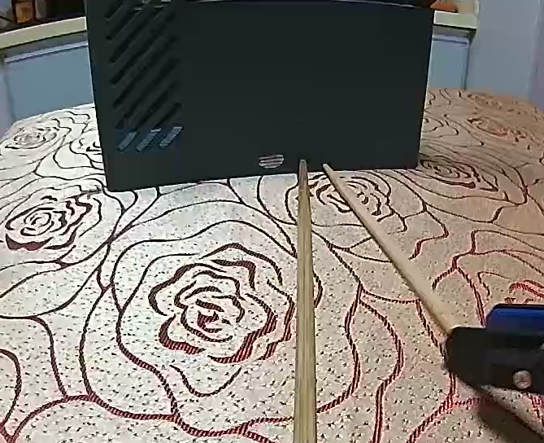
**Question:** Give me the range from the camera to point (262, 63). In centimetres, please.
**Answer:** 28.9 cm.

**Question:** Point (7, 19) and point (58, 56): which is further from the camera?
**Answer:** Point (7, 19).

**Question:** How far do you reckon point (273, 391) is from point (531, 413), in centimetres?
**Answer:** 8.6 cm.

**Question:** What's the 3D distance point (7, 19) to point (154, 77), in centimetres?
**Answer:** 138.6 cm.

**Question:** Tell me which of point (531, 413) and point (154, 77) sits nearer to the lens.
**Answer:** Point (531, 413).

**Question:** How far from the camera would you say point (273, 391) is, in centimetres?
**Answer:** 15.1 cm.

